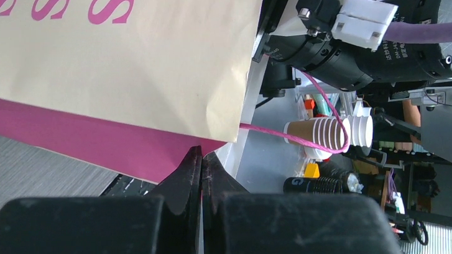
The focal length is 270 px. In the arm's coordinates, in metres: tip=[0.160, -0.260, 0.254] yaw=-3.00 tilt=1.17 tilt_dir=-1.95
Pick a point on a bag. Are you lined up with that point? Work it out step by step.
Bag: pixel (153, 74)
Where the gripper would land if lowered vertically: (42, 140)
Error right in the picture ≈ -0.036 m, ignoring height (the point only appears right of the landing spot because of the viewpoint)
Error up in the picture ≈ 0.036 m
Picture right, in the arm's axes = (cos(yaw), sin(yaw)) = (cos(-3.00), sin(-3.00)) = (-0.990, -0.141)
Picture up, in the arm's axes = (-sin(yaw), cos(yaw)) = (0.141, -0.990)
Move = error right × picture right + error up × picture up = -0.036 × (-0.990, -0.141) + 0.036 × (0.141, -0.990) = (0.041, -0.031) m
New position = tip + move = (0.160, -0.260) + (0.041, -0.031) = (0.201, -0.291) m
Distance to move = √(0.041² + (-0.031)²) = 0.051 m
Lined up (within 0.02 m)? 0.051 ≥ 0.02, so no
